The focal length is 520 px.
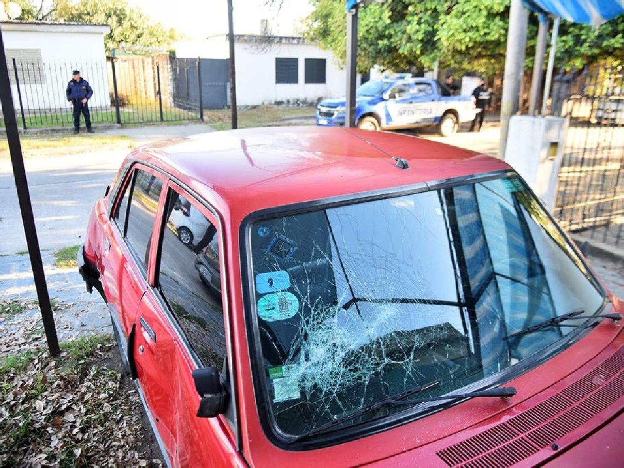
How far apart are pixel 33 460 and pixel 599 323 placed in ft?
9.88

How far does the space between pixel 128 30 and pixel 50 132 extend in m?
26.2

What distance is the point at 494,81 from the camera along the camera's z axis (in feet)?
86.4

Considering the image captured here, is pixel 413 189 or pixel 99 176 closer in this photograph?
pixel 413 189

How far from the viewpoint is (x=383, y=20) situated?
37.7 ft

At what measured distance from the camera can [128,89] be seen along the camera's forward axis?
24.7 meters

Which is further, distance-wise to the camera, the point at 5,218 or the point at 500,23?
the point at 500,23

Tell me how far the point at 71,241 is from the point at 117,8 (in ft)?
122

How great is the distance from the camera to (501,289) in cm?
224

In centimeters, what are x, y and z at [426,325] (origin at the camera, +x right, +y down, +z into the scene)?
(43, 35, 198)

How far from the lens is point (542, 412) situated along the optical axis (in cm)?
172

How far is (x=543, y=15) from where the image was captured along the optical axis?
5.64 m

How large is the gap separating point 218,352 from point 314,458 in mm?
565

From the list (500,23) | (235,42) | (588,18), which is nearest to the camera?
(588,18)

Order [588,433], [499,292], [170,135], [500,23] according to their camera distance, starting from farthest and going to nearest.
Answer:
[170,135], [500,23], [499,292], [588,433]

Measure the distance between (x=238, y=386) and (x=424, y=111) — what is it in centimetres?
1718

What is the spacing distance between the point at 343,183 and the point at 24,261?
526 cm

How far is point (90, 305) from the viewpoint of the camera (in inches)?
194

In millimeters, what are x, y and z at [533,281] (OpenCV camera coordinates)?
(995, 211, 2352)

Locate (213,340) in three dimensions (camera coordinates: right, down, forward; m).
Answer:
(-0.37, 0.40, 1.98)

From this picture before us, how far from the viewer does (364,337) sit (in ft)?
6.22

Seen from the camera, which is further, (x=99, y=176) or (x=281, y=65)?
(x=281, y=65)

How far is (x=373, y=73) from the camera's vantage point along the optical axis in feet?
90.8
